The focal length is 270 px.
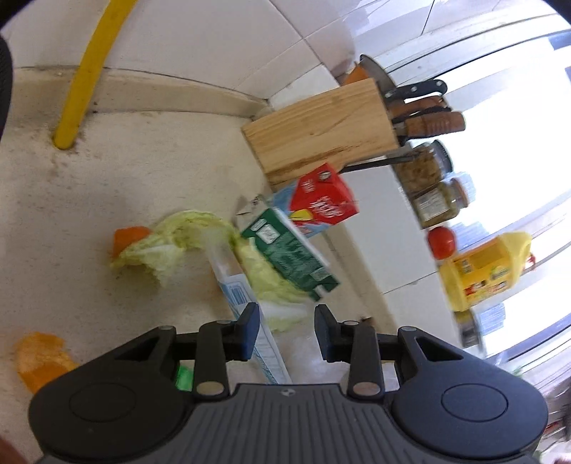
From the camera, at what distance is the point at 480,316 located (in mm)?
608

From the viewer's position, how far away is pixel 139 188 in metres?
0.189

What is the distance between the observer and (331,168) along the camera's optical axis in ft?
0.963

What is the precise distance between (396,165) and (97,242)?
475 millimetres

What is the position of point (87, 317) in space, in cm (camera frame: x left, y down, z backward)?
(11.6, 4.1, -11.7)

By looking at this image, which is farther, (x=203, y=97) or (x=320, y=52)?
(x=320, y=52)

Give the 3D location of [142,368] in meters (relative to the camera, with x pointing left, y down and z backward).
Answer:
(0.042, 0.035, -0.062)

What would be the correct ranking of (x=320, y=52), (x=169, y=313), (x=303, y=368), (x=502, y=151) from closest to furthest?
(x=169, y=313) → (x=303, y=368) → (x=320, y=52) → (x=502, y=151)

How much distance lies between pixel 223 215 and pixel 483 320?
0.777 metres

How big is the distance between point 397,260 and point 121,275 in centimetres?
46.2

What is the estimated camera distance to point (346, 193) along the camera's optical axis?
0.304 meters

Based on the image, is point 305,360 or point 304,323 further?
point 304,323

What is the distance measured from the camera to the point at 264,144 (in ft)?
1.248

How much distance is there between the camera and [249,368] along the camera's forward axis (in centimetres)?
20.8

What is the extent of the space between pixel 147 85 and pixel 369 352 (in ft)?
0.880

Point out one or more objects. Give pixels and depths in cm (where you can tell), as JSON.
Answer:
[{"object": "yellow pipe", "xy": [86, 75]}, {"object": "green carton", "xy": [289, 257], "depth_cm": 26.7}, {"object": "red carton", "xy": [321, 200], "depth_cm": 29.5}, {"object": "knife block", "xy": [321, 136], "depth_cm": 34.5}, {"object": "clear wrapper", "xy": [238, 291]}]

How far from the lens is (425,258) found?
18.26 inches

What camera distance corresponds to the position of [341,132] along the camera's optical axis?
0.333 m
